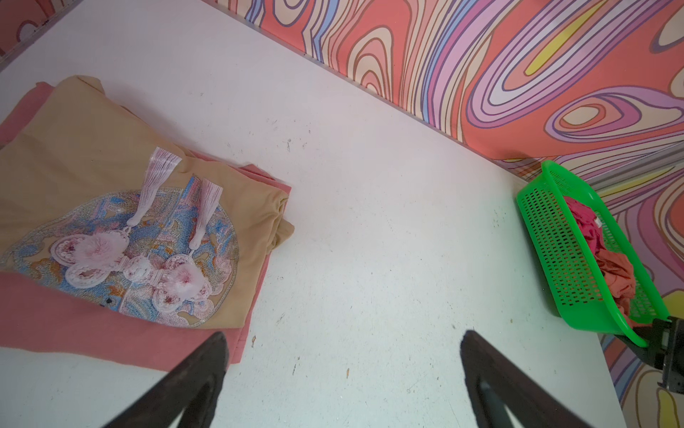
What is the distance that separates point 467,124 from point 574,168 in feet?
1.210

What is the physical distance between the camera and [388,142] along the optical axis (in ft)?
1.614

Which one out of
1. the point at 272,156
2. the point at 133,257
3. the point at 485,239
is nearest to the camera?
the point at 133,257

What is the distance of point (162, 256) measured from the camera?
21.2 cm

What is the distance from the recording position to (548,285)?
553 millimetres

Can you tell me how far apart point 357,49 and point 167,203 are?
447mm

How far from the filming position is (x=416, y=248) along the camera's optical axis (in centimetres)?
42.1

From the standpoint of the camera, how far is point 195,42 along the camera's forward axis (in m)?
0.377

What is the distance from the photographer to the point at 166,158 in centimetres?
23.5

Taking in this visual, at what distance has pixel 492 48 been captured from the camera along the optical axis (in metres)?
0.467

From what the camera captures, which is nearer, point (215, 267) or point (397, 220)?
point (215, 267)

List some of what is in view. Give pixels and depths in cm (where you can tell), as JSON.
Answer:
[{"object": "folded salmon-pink t-shirt", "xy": [56, 325]}, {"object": "tan t-shirt", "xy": [92, 148], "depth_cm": 21.4}]

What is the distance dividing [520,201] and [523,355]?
0.334 metres

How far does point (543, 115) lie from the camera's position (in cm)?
56.7

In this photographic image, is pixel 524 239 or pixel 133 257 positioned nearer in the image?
pixel 133 257

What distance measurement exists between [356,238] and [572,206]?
0.532 meters

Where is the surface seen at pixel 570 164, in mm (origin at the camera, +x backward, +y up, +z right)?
(-675, 121, 640)

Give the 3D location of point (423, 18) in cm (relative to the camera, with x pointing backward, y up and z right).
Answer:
(-43.8, 32.8, 14.5)
